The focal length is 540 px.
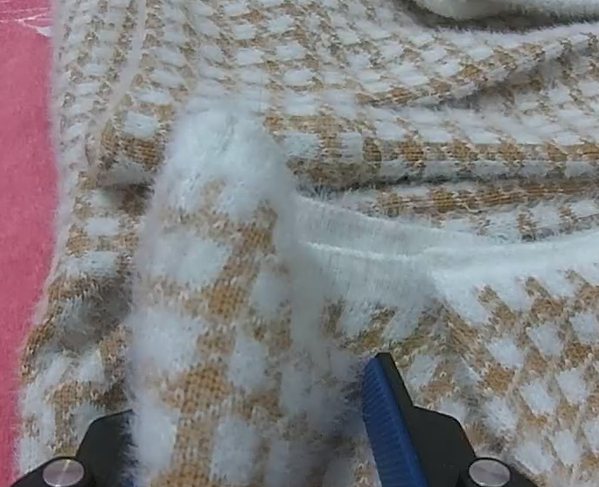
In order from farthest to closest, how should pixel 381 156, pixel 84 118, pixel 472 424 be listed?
pixel 84 118 > pixel 381 156 > pixel 472 424

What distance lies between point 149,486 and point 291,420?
29 millimetres

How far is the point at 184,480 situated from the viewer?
73mm

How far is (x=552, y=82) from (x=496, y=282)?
8.9 cm

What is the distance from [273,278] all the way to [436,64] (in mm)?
107

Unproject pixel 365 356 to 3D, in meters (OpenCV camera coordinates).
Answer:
(0.014, 0.023, 0.109)

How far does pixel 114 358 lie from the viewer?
11.2 centimetres

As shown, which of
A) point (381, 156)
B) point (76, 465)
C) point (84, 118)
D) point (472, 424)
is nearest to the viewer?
point (76, 465)

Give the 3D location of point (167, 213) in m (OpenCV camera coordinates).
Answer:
(-0.023, -0.005, 0.091)

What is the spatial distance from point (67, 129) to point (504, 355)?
13.8 centimetres

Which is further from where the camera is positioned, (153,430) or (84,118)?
(84,118)

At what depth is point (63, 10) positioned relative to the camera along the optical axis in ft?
0.651

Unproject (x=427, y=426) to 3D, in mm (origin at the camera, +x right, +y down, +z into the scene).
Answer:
(23, 32, 89)

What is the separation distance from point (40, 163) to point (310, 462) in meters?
0.139

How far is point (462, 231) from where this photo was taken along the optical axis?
0.130 metres

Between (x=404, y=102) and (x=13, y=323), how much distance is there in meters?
0.128

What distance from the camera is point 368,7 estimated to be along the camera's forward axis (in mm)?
193

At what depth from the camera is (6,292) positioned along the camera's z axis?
13.8 centimetres

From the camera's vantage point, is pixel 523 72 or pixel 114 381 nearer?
pixel 114 381

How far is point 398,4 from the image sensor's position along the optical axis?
20.0 centimetres

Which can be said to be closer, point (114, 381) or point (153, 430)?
point (153, 430)

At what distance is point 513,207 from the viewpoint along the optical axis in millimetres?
133

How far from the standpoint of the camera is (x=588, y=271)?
117 mm
